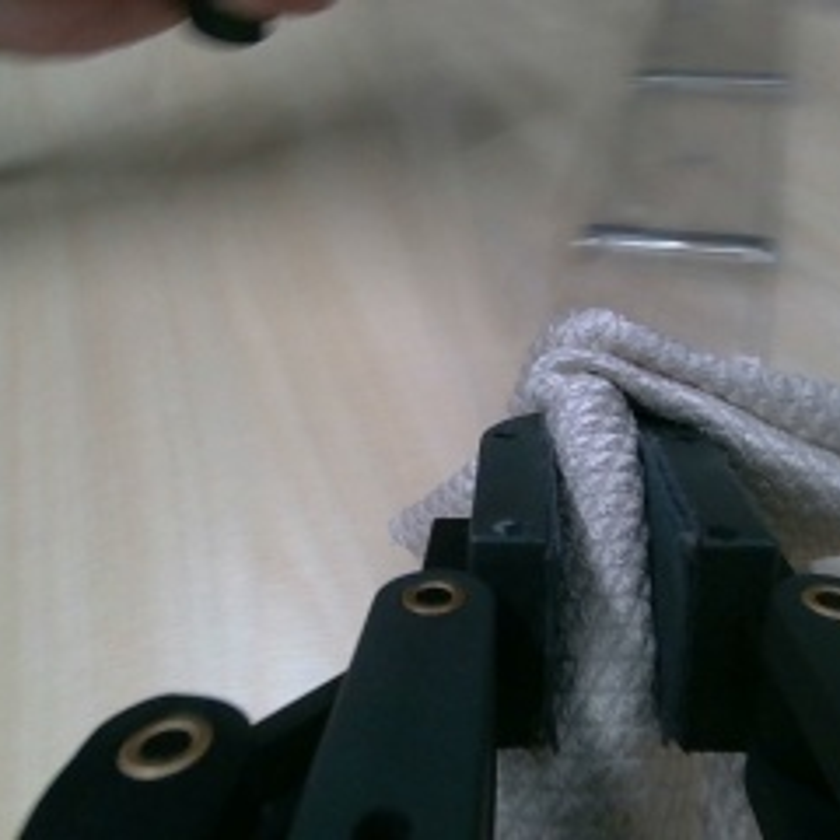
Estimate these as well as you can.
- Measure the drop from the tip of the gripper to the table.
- around 1.2 inches
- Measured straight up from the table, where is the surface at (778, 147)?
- around 0.0 inches
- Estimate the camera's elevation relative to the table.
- around 4.9 inches
